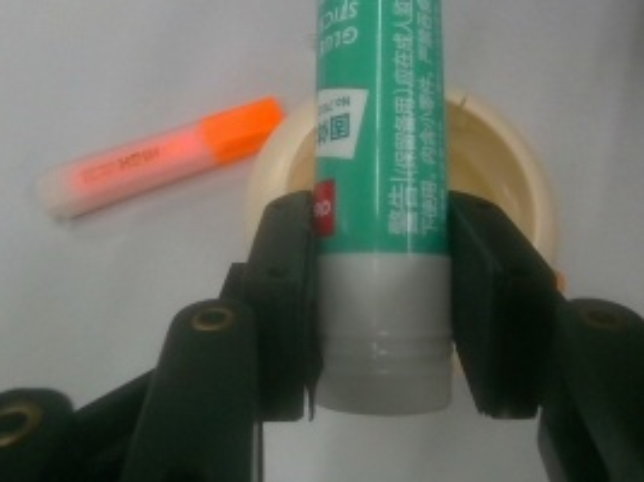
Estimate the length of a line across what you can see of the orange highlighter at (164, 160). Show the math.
True span ≈ 2.3 cm
Edges: (156, 135), (172, 181)
Apparent span = √((172 − 156)² + (181 − 135)²) = 49 px
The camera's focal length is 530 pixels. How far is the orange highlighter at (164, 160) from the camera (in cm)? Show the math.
Distance from the camera = focal length × true span / apparent span = 530 × 2.3 / 49 = 24.9 cm
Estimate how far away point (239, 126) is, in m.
0.257
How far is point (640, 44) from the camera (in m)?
0.312
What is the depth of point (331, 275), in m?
0.089
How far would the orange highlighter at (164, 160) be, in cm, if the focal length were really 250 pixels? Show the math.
Distance from the camera = focal length × true span / apparent span = 250 × 2.3 / 49 = 11.7 cm
